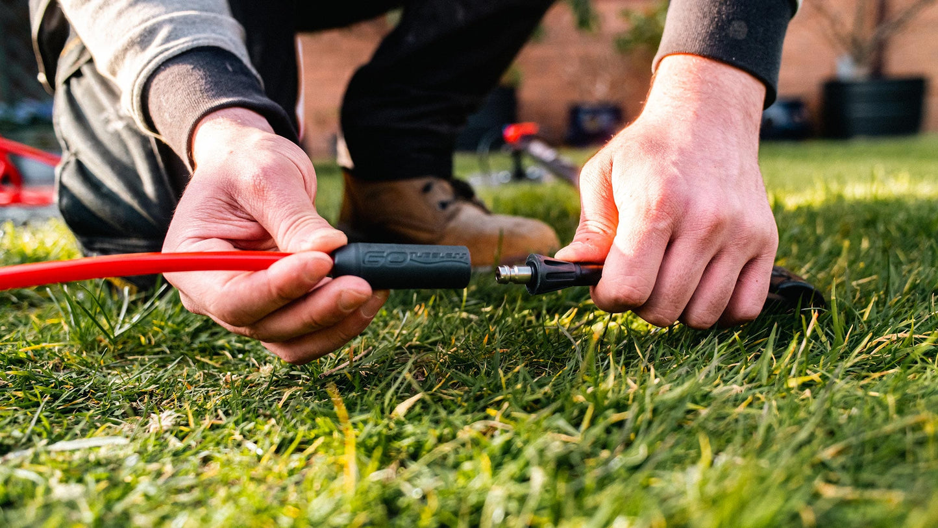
The true width of the black hose nozzle grip seen at (x=404, y=265) is 2.7cm.
The camera sees the black sleeve cuff seen at (x=204, y=95) at a depth of 58.7cm.
Lengthwise, the black hose nozzle grip seen at (x=404, y=265) comes in at around 8.4cm.
A grasp on the black sleeve cuff seen at (x=204, y=95) requires a jaw opening of about 8.6cm.
Between the black planter pot seen at (x=872, y=107) and the black hose nozzle grip seen at (x=404, y=265), the one more in the foreground is the black hose nozzle grip.
Physically, the black planter pot seen at (x=872, y=107) is about 42.7cm in length.
